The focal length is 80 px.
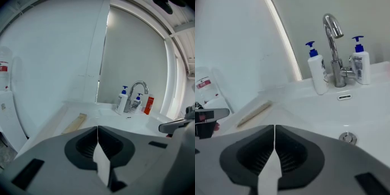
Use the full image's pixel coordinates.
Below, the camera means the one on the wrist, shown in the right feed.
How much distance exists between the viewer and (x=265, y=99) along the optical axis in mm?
478

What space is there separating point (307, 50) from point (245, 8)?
1.618 ft

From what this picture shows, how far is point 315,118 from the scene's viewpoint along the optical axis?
0.367m

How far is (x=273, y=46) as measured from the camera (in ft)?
1.318

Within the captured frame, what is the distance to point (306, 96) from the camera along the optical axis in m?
0.371

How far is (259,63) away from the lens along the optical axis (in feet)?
1.587

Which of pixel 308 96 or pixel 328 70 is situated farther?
pixel 328 70

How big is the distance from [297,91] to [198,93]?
1.179m

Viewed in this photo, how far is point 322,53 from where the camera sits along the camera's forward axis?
0.462 metres

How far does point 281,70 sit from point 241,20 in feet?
1.456

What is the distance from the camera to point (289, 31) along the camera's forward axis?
447 mm

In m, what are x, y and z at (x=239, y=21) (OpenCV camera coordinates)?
(-0.338, -0.501, 0.353)

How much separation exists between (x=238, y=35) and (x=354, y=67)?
0.700 metres

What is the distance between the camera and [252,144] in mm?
71

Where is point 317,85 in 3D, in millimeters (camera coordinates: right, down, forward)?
(98, -45, 324)

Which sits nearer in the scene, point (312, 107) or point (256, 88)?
point (312, 107)

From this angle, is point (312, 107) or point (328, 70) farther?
point (328, 70)
